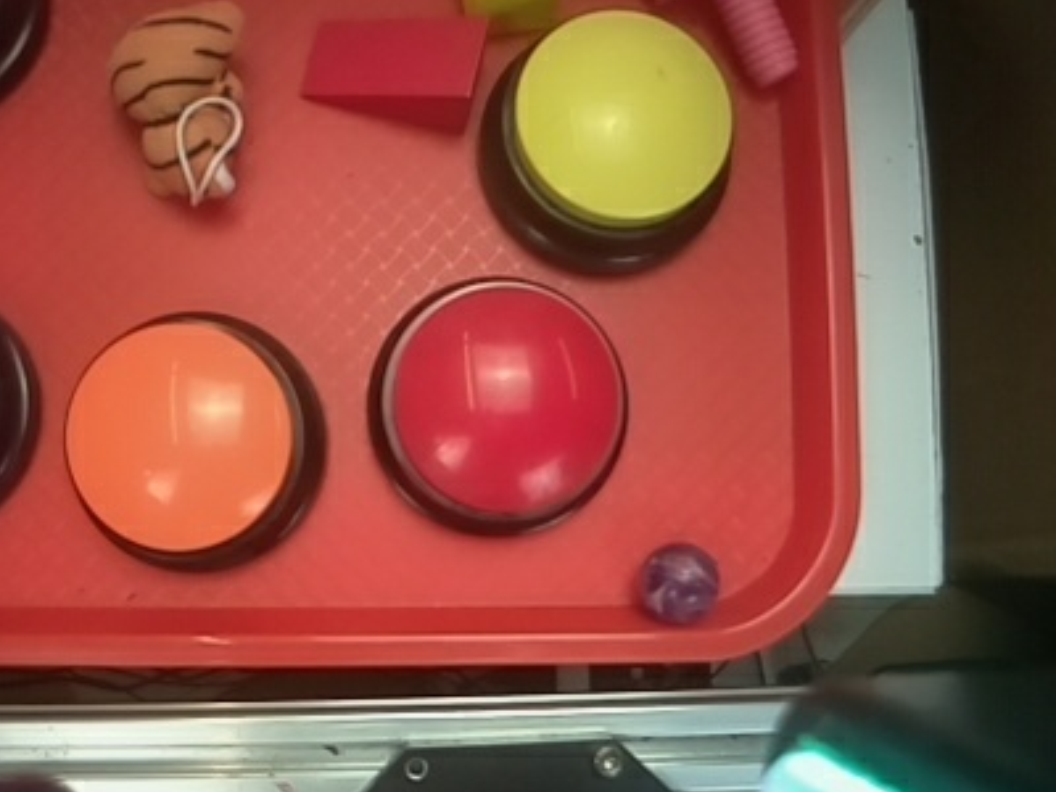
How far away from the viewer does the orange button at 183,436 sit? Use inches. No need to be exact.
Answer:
Roughly 10 in.
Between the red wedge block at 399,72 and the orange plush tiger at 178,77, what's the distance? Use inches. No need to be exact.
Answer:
My estimate is 3 in.
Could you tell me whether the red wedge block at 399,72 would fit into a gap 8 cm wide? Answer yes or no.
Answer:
yes
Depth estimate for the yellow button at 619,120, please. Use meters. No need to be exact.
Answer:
It's 0.26 m away.
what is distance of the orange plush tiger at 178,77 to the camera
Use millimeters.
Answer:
Roughly 270 mm.
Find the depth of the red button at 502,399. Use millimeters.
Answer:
Roughly 264 mm from the viewpoint.
